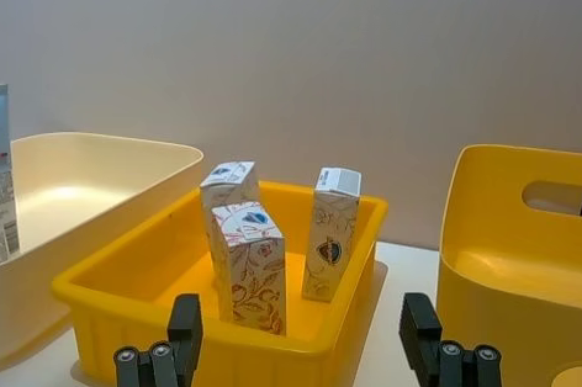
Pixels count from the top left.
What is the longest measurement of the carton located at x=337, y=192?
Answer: approximately 11.2 centimetres
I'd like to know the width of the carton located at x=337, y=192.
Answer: approximately 3.4 centimetres
